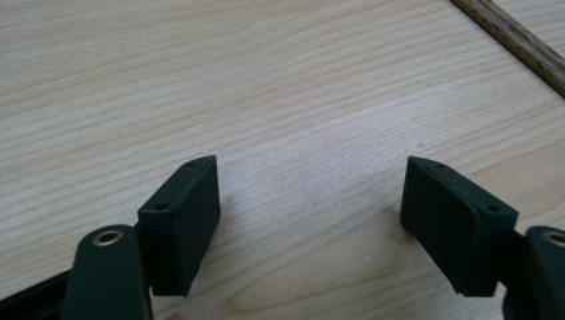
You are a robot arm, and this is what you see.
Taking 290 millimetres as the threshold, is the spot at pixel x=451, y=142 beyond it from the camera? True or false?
false
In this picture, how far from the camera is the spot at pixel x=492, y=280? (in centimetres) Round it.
7 centimetres
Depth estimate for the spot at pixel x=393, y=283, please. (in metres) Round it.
0.10 metres
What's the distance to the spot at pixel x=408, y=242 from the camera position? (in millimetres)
103 millimetres
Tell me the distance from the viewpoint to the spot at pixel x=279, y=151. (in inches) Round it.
5 inches
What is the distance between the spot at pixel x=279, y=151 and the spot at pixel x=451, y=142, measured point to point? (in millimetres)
74 millimetres
